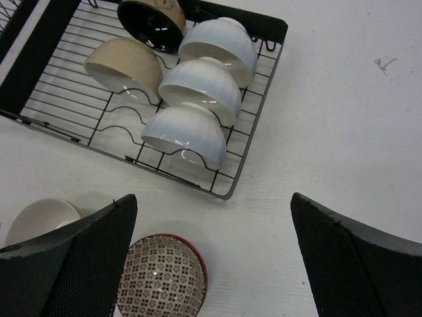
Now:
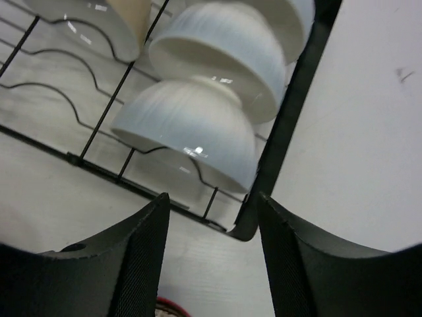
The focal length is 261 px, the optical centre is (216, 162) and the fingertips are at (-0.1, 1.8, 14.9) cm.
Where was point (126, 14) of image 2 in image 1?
[143, 79]
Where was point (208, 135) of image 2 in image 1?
[186, 131]
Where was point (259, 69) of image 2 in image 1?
[207, 91]
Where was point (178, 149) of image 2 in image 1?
[172, 141]
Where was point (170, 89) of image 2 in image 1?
[167, 111]
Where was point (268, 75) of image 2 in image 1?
[214, 93]
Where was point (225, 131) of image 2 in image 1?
[195, 128]
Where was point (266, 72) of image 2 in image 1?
[212, 92]
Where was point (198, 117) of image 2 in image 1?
[180, 123]
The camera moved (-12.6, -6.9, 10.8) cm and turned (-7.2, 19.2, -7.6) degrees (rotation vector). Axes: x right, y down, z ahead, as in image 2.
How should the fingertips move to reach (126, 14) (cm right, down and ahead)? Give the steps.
Match in image 1: (143, 79)
Lens distortion: small
Corrected for the turn = (143, 79) rotated by (7.2, -19.2, 7.6) degrees = (45, 5)
Shift in x = 45 - 126 = -81 px
Pixels from centre = 45 - 216 = -171 px
Depth = (focal length · move right - pixels from centre · move ahead) / shift = (261 · (-12.6) - (-171) · 10.8) / (-81) = (-3288.6 - (-1846.8)) / (-81) = -1441.8 / (-81) = 17.8 cm
Right of the camera ≈ -6.2 cm
Down from the camera ≈ -10.3 cm
From the fingertips = (right, down, depth) - fingertips = (-6.2, -10.3, 17.8) - (-0.1, 1.8, 14.9) = (-6.1, -12.1, 2.9) cm
Between the fingers? no
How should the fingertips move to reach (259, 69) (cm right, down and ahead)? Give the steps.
Match in image 1: (207, 91)
Lens distortion: small
Corrected for the turn = (207, 91) rotated by (7.2, -19.2, 7.6) degrees = (126, 41)
Shift in x = 126 - 259 = -133 px
Pixels from centre = 126 - 216 = -90 px
Depth = (focal length · move right - pixels from centre · move ahead) / shift = (261 · (-12.6) - (-90) · 10.8) / (-133) = (-3288.6 - (-972)) / (-133) = -2316.6 / (-133) = 17.4 cm
Right of the camera = (x - centre x) · depth / focal length = (259 - 216) · 17.4 / 261 = 2.9 cm
Down from the camera = (y - centre y) · depth / focal length = (69 - 162) · 17.4 / 261 = -6.2 cm
From the fingertips = (right, down, depth) - fingertips = (2.9, -6.2, 17.4) - (-0.1, 1.8, 14.9) = (3.0, -8.0, 2.5) cm
Between the fingers? no
